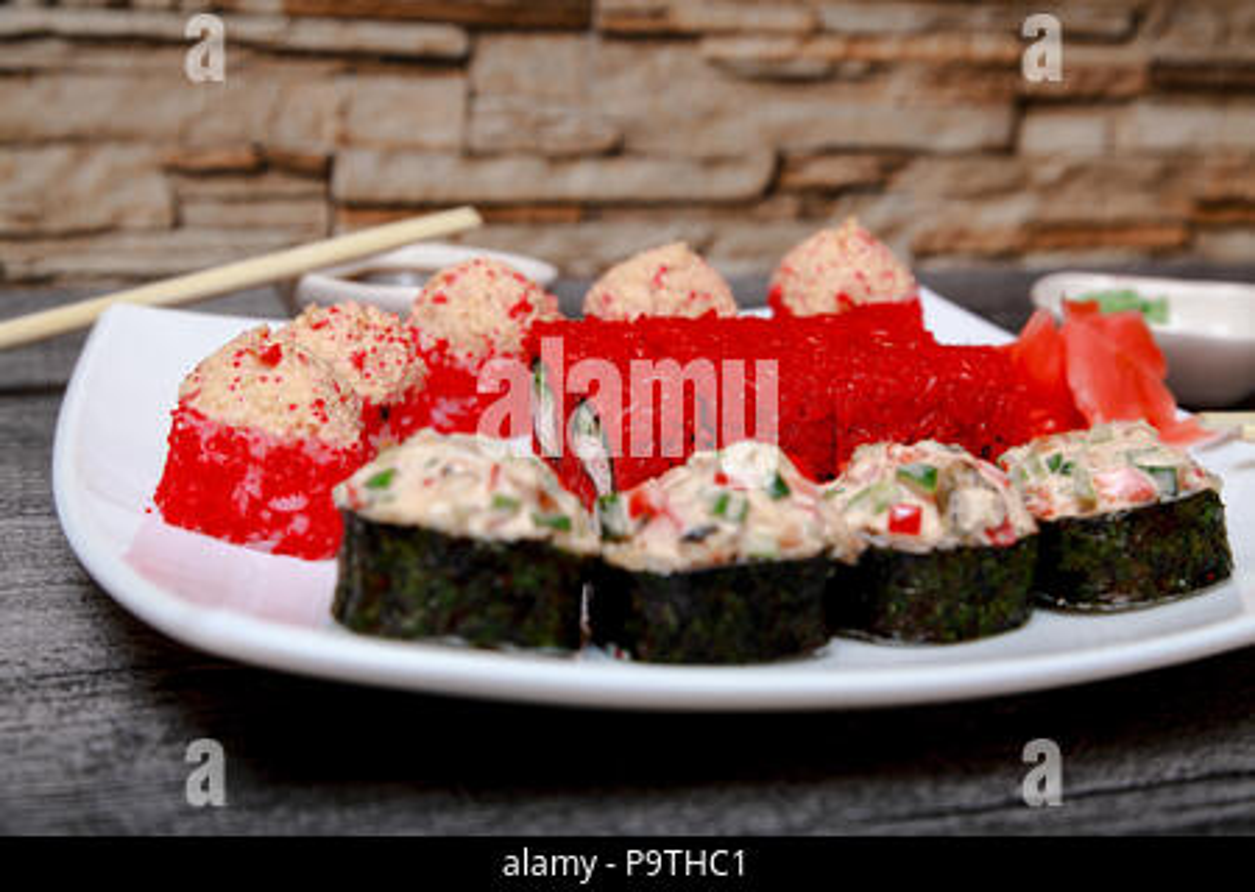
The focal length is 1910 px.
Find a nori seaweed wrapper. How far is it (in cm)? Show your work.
Position in the image: (458, 586)
Opposite edges: (341, 572), (581, 600)
Span in pixels = √((581 - 341)² + (600 - 572)²) = 242 px
True span ≈ 4.4 cm
Distance from the camera = focal length × true span / span in pixels = 1910 × 4.4 / 242 = 34.7 cm
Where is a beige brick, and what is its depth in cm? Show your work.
Position in the image: (539, 179)
Opposite edges: (333, 185), (768, 179)
Span in pixels = √((768 - 333)² + (185 - 179)²) = 435 px
True span ≈ 18.9 cm
Distance from the camera = focal length × true span / span in pixels = 1910 × 18.9 / 435 = 83.0 cm
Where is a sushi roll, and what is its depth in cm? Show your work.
Position in the image: (461, 547)
Opposite edges: (344, 519), (589, 570)
Span in pixels = √((589 - 344)² + (570 - 519)²) = 250 px
True span ≈ 4.5 cm
Distance from the camera = focal length × true span / span in pixels = 1910 × 4.5 / 250 = 34.4 cm
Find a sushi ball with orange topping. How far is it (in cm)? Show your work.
Position in the image: (263, 447)
Opposite edges: (252, 544), (274, 335)
Span in pixels = √((274 - 252)² + (544 - 335)²) = 210 px
True span ≈ 4.4 cm
Distance from the camera = focal length × true span / span in pixels = 1910 × 4.4 / 210 = 40.0 cm
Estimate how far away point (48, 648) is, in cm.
37.2
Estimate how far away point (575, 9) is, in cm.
80.3
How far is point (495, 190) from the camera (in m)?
0.83
